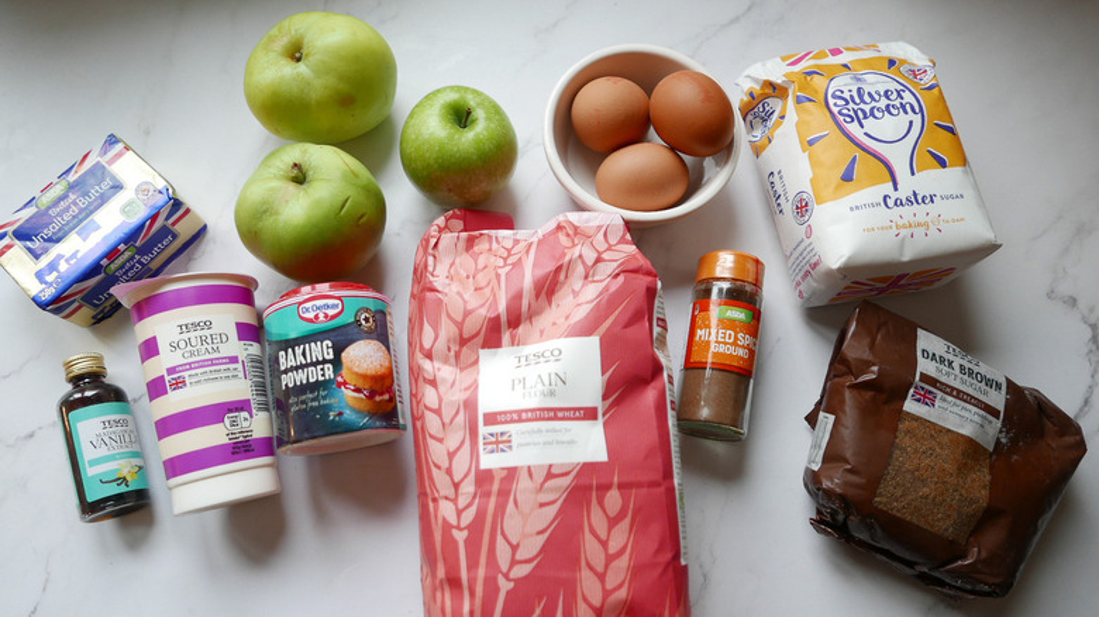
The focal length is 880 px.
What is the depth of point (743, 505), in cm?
49.2
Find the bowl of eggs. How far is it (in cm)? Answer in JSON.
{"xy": [641, 134], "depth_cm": 49.1}
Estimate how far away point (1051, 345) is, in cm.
51.0
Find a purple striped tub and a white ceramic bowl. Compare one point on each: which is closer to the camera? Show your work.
Purple striped tub: pixel (205, 386), depth: about 44.6 cm
White ceramic bowl: pixel (589, 159), depth: about 52.0 cm
Depths: 44.6 < 52.0
Closer to the camera: purple striped tub
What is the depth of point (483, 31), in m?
0.54
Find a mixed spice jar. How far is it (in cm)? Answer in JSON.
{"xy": [722, 347], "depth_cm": 46.7}
